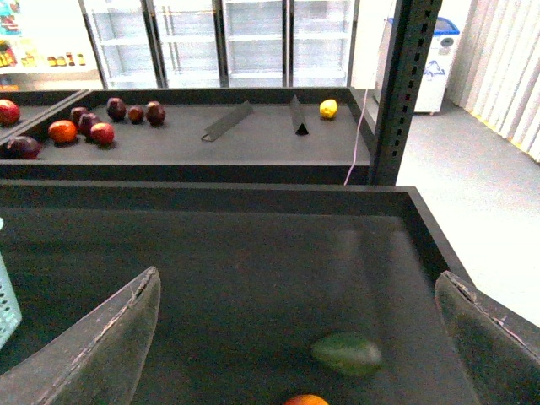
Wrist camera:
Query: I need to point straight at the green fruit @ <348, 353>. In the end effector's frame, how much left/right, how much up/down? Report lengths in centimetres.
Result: Right by 9.8 cm / down by 33.3 cm
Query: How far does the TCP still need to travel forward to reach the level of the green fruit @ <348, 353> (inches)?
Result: 8.7 in
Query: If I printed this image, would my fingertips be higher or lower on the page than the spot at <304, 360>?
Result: Higher
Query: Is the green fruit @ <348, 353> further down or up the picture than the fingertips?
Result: Down
